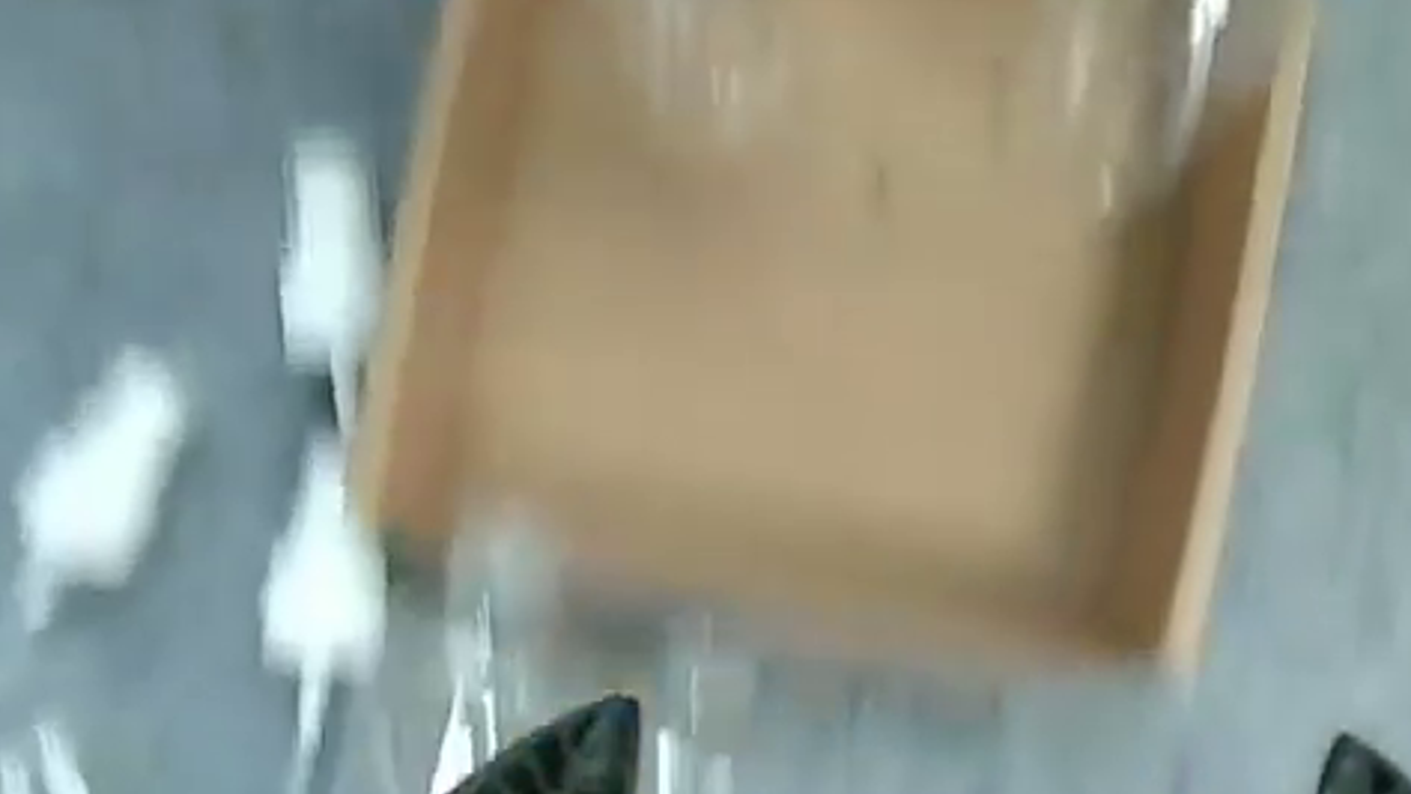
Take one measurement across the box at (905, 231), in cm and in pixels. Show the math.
Real size ≈ 15.1 cm
Endpoints: (418, 142), (1266, 297)
Apparent size = sqrt((1266 - 418)^2 + (297 - 142)^2) = 862 px
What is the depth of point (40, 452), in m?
0.28
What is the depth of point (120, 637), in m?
0.28
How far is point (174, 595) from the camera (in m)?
0.28
